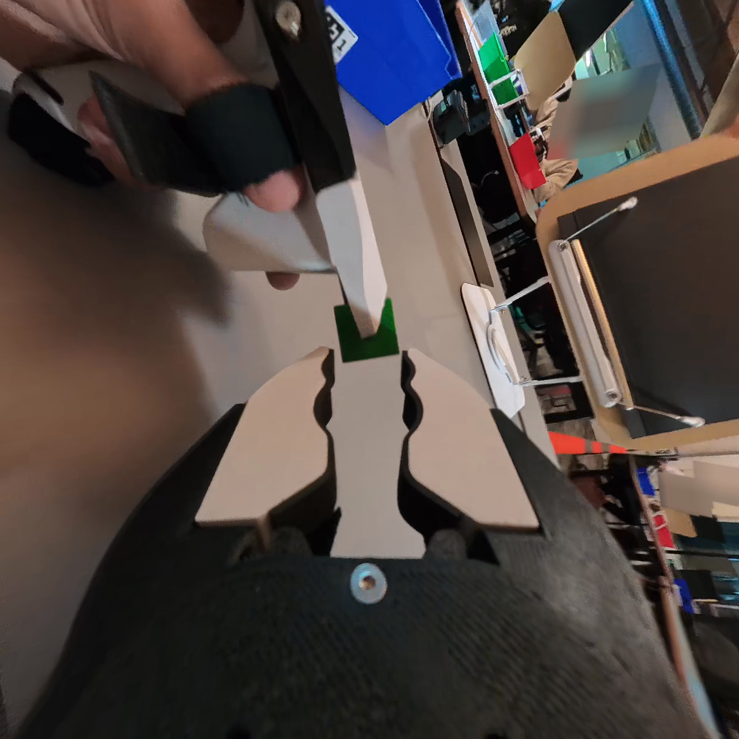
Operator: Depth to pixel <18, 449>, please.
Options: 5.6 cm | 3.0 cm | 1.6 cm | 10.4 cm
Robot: 10.4 cm
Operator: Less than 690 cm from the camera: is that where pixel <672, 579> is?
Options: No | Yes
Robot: Yes
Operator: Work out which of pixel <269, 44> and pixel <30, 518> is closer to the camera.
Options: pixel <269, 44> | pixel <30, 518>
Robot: pixel <269, 44>
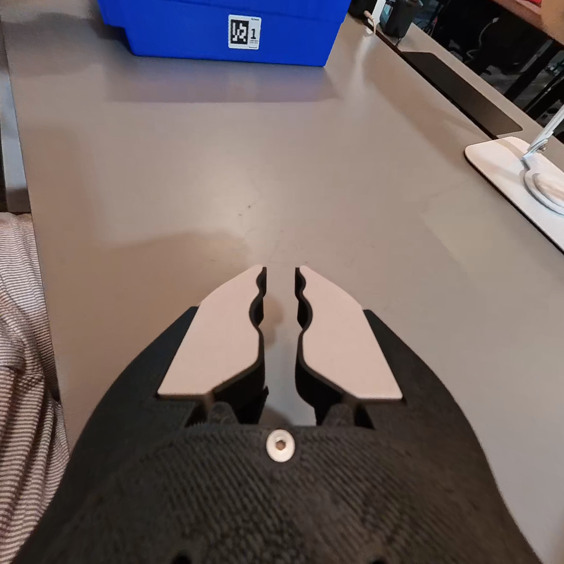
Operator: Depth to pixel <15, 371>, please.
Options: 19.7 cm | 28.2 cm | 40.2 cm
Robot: 19.7 cm
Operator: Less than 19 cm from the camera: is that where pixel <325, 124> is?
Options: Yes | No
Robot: No
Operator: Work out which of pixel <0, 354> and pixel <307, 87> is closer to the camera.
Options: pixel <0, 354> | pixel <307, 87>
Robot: pixel <0, 354>
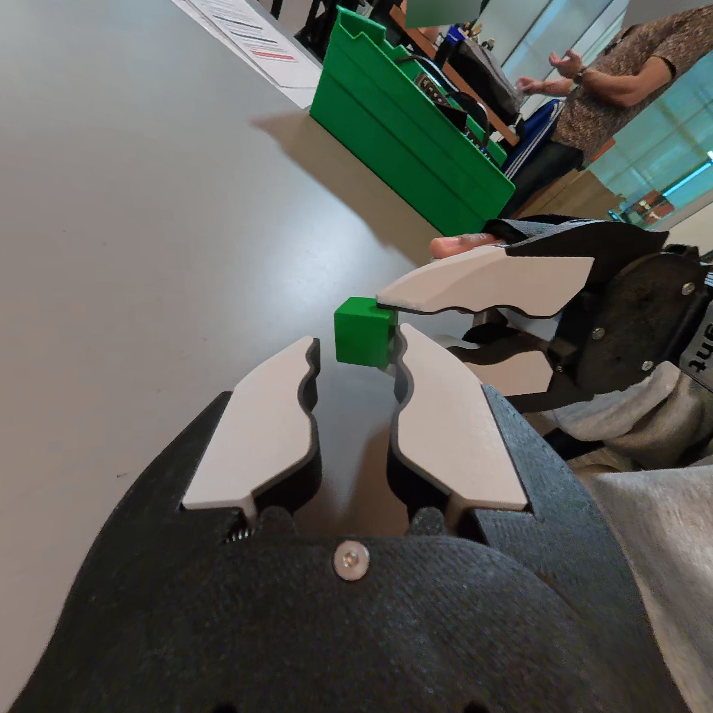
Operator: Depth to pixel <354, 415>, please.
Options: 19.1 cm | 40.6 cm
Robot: 19.1 cm
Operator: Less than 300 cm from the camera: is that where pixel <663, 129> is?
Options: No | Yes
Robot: No
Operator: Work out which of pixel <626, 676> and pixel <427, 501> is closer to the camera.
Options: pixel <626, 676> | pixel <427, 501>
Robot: pixel <626, 676>
